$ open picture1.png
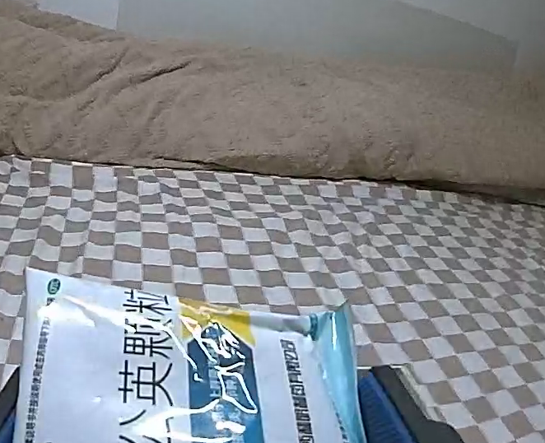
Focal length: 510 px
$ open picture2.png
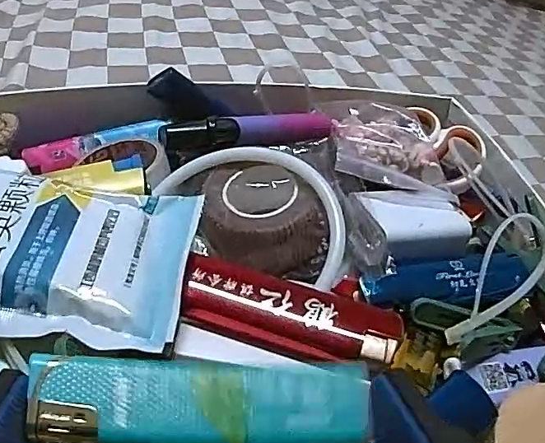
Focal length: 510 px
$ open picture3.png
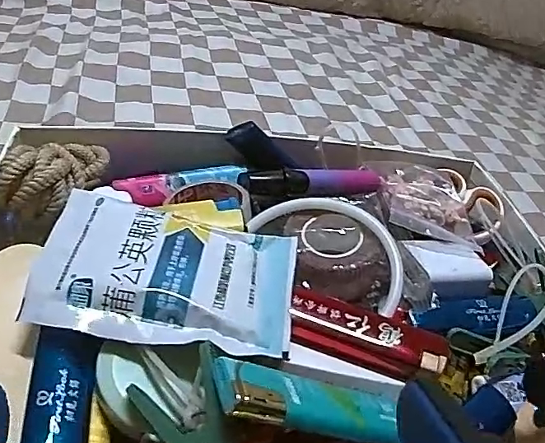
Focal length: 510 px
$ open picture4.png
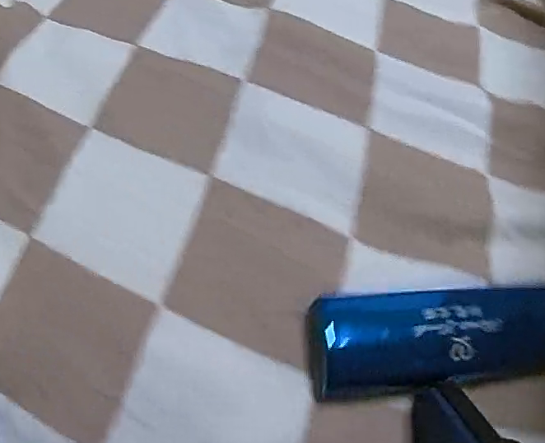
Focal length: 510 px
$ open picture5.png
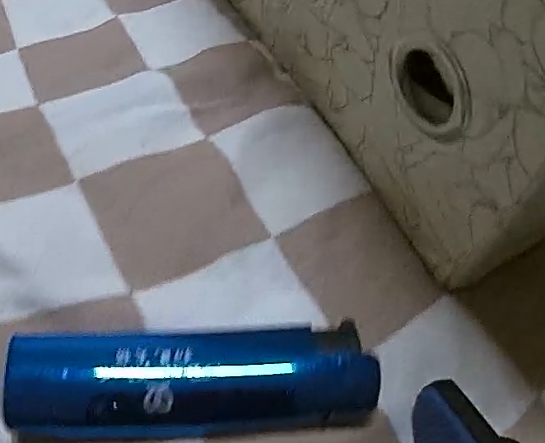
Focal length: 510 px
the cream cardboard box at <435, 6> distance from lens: 9 centimeters
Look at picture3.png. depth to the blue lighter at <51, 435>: 14 centimeters
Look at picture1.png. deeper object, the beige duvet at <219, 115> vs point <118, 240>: the beige duvet at <219, 115>
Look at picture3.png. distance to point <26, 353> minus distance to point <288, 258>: -4 centimeters
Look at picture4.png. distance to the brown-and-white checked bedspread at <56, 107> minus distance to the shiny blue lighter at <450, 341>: 3 centimeters
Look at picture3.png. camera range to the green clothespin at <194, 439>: 14 centimeters
